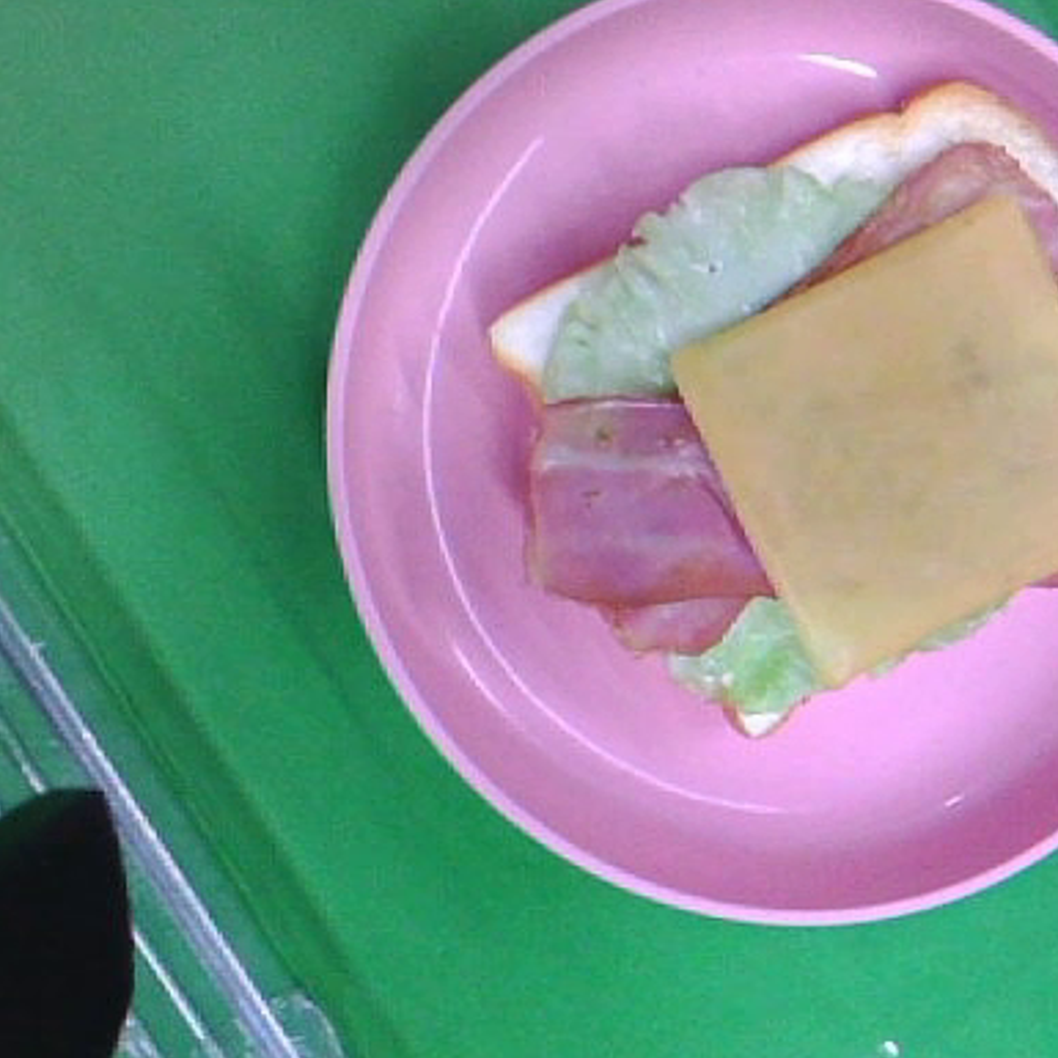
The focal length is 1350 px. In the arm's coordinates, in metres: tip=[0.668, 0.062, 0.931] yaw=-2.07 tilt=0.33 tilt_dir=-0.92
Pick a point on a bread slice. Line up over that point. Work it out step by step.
Bread slice: pixel (878, 147)
Going straight down, the gripper lands at: (539, 604)
Offset right in the image ≈ 0.073 m
Offset up in the image ≈ 0.104 m
Image right, in the arm's axes = (cos(yaw), sin(yaw)) = (cos(-2.07), sin(-2.07)) = (-0.479, -0.878)
Image up, in the arm's axes = (-sin(yaw), cos(yaw)) = (0.878, -0.479)
Move = offset right × image right + offset up × image up = 0.073 × (-0.479, -0.878) + 0.104 × (0.878, -0.479) = (0.056, -0.114) m
Goal = tip + move = (0.668, 0.062) + (0.056, -0.114) = (0.724, -0.052) m
Length of the move = √(0.056² + (-0.114)²) = 0.127 m
Lined up before the move (within 0.02 m)? 0.127 ≥ 0.02, so no
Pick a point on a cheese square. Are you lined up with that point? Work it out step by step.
Cheese square: pixel (913, 435)
Going straight down, the gripper lands at: (539, 604)
Offset right in the image ≈ 0.080 m
Offset up in the image ≈ 0.040 m
Image right, in the arm's axes = (cos(yaw), sin(yaw)) = (cos(-2.07), sin(-2.07)) = (-0.479, -0.878)
Image up, in the arm's axes = (-sin(yaw), cos(yaw)) = (0.878, -0.479)
Move = offset right × image right + offset up × image up = 0.080 × (-0.479, -0.878) + 0.040 × (0.878, -0.479) = (-0.003, -0.089) m
Goal = tip + move = (0.668, 0.062) + (-0.003, -0.089) = (0.665, -0.027) m
Length of the move = √((-0.003)² + (-0.089)²) = 0.089 m
Lined up (within 0.02 m)? 0.089 ≥ 0.02, so no
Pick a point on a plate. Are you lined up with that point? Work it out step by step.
Plate: pixel (919, 784)
Going straight down, the gripper lands at: (539, 604)
Offset right in the image ≈ 0.091 m
Offset up in the image ≈ -0.043 m
Image right, in the arm's axes = (cos(yaw), sin(yaw)) = (cos(-2.07), sin(-2.07)) = (-0.479, -0.878)
Image up, in the arm's axes = (-sin(yaw), cos(yaw)) = (0.878, -0.479)
Move = offset right × image right + offset up × image up = 0.091 × (-0.479, -0.878) + (-0.043) × (0.878, -0.479) = (-0.081, -0.059) m
Goal = tip + move = (0.668, 0.062) + (-0.081, -0.059) = (0.587, 0.003) m
Length of the move = √((-0.081)² + (-0.059)²) = 0.100 m
Lined up (within 0.02 m)? 0.100 ≥ 0.02, so no
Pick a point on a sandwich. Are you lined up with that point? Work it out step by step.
Sandwich: pixel (847, 399)
Going straight down, the gripper lands at: (539, 604)
Offset right in the image ≈ 0.064 m
Offset up in the image ≈ 0.047 m
Image right, in the arm's axes = (cos(yaw), sin(yaw)) = (cos(-2.07), sin(-2.07)) = (-0.479, -0.878)
Image up, in the arm's axes = (-sin(yaw), cos(yaw)) = (0.878, -0.479)
Move = offset right × image right + offset up × image up = 0.064 × (-0.479, -0.878) + 0.047 × (0.878, -0.479) = (0.011, -0.079) m
Goal = tip + move = (0.668, 0.062) + (0.011, -0.079) = (0.679, -0.017) m
Length of the move = √(0.011² + (-0.079)²) = 0.080 m
Lined up (within 0.02 m)? 0.080 ≥ 0.02, so no
